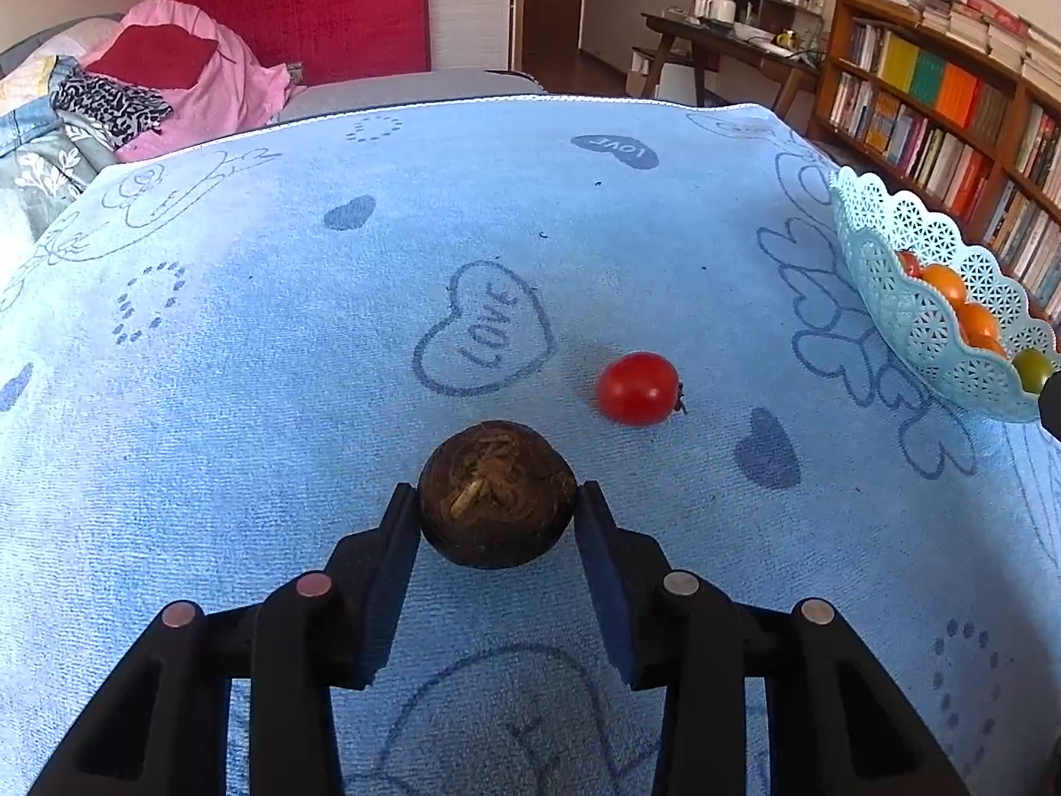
is the dark brown round fruit near (496, 494) farther from the camera than the light blue cloth near (274, 345) or closer? one word please
Closer
The light blue cloth near (274, 345) stays put; if you carried the basket near (884, 284) there, would you move it right or left across the image?
Left
Is the gripper opening of 0.02 metres too narrow to fit around the dark brown round fruit near (496, 494)?
Yes
To reach the basket near (884, 284), which way would the dark brown round fruit near (496, 494) need to slide across the image, right or left?
Right
in the image, relative to the small red tomato near (638, 387), is the basket near (884, 284) left or right?
Right
